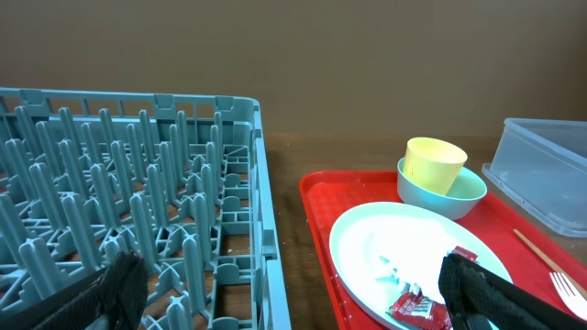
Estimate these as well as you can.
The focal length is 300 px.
Q: Measure the sideways offset of the yellow cup at [435, 157] from the jaws. (Unit: cm) Leave out the unit. Positive means right.
A: +19.3
Q: Which side would I find the red tray at [335, 191] on relative to my fingers, left or right?
A: right
Q: In the direction the gripper is pointing, how far off is the plate at [382, 225], in cm? Leave out the unit.
A: 23.5
Q: To get my fingers lined up with the plate at [382, 225], which way and how far do I move sideways, in cm? Leave out the unit. Positive means right.
A: +11.2
Q: Distance the end effector must still advance to draw even with the yellow cup at [435, 157], in cm? Leave out the unit.
A: 30.0
Q: Depth to the red tray at [335, 191], please. (Unit: cm) Leave out the unit.
A: 45.0
